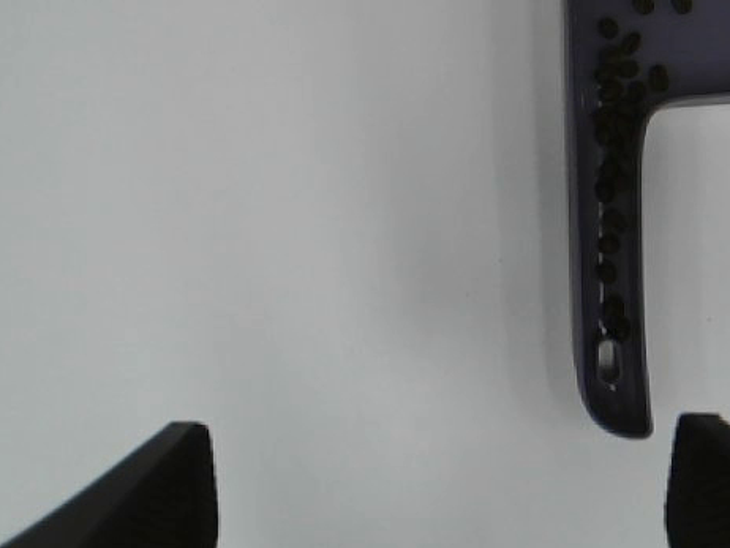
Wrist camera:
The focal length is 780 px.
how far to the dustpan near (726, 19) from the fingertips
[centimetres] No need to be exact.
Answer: 29
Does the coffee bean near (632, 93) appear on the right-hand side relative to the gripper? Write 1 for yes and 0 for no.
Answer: 1
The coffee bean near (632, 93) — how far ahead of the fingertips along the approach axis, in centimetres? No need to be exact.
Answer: 24
